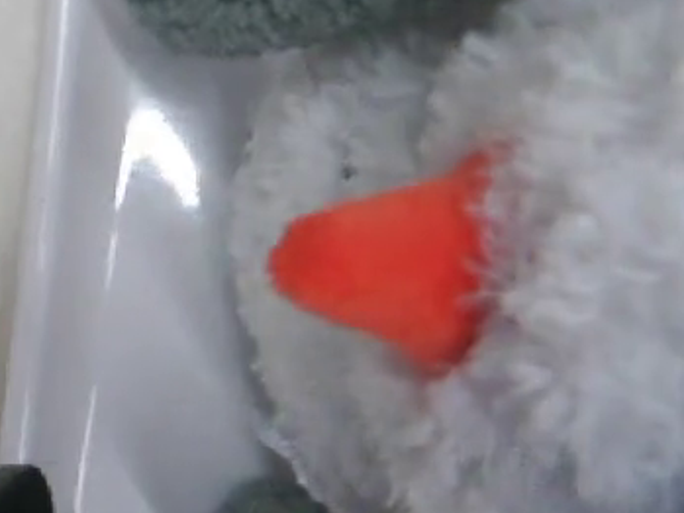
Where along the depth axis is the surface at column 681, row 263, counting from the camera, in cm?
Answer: 10.9 cm or so.
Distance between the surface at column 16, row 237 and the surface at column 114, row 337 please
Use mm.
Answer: It's about 33 mm.
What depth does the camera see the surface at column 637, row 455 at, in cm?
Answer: Looks like 11.0 cm.
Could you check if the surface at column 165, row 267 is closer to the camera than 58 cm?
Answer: Yep
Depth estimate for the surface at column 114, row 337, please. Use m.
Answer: Close to 0.234 m.
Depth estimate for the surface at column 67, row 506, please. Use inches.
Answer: It's 9.2 in away.
